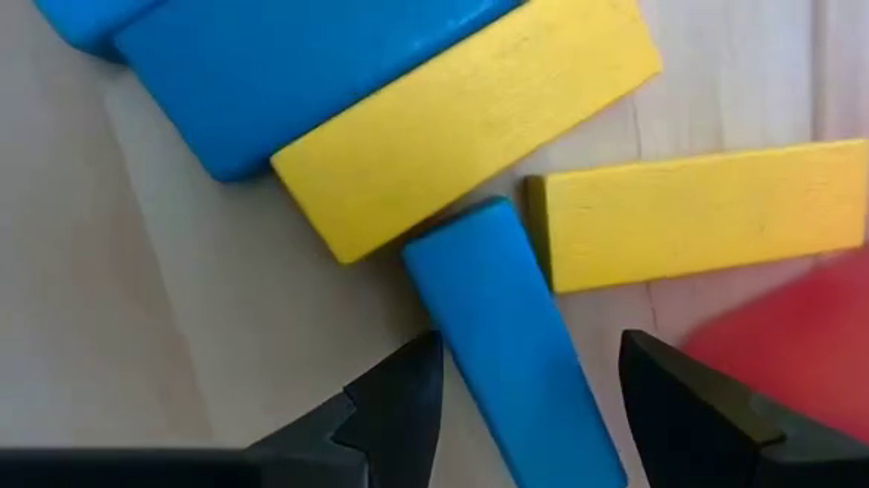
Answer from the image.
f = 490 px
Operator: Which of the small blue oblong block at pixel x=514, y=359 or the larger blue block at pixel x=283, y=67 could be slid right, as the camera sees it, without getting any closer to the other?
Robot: the small blue oblong block
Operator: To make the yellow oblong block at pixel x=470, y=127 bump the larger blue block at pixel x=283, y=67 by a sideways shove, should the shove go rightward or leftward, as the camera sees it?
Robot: leftward
